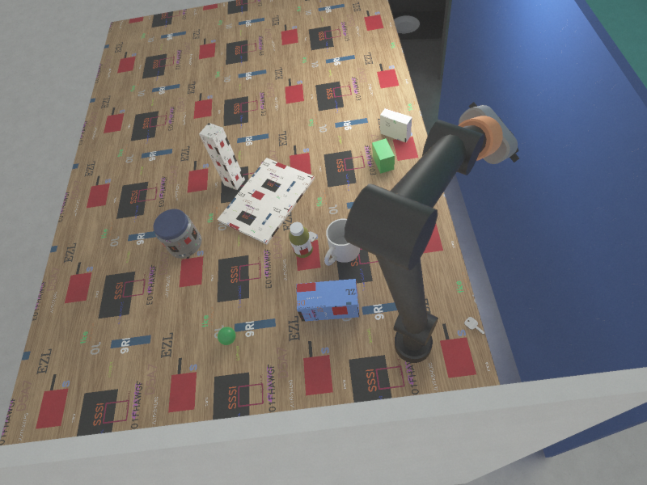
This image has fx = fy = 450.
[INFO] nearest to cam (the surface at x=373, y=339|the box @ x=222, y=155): The surface at x=373, y=339
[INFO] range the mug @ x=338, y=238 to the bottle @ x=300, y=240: 11.6 cm
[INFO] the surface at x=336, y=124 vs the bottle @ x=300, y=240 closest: The bottle @ x=300, y=240
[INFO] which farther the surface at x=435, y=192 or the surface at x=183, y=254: The surface at x=183, y=254
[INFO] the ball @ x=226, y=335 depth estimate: 98.1 cm
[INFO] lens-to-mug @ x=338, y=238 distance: 111.3 cm
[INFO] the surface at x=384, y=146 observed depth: 118.1 cm
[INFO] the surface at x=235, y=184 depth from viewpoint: 122.2 cm
